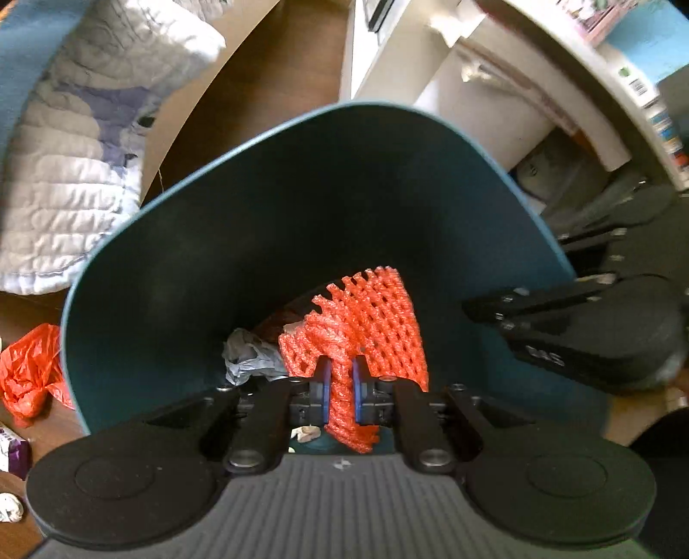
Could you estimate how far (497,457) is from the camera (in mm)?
61

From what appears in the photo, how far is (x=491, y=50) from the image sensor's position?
6.74 inches

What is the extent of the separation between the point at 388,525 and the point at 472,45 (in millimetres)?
272

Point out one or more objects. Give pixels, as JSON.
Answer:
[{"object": "orange foam net", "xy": [370, 309]}]

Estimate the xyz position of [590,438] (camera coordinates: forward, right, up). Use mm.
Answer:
(60, 67, -37)

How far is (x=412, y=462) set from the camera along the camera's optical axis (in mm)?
63

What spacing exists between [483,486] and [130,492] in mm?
71

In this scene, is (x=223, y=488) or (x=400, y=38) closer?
(x=223, y=488)

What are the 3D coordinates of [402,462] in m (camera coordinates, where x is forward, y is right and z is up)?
(0.064, 0.015, -0.036)

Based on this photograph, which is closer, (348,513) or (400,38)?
(348,513)

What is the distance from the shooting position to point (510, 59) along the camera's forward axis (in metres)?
0.173

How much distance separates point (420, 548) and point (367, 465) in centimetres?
2.4

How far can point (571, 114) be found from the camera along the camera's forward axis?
192 millimetres

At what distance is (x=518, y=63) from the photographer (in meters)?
0.174

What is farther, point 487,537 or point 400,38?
point 400,38

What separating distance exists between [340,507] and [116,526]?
4.3 centimetres

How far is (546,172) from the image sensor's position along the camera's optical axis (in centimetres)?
32.9

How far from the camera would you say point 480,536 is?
0.135 feet
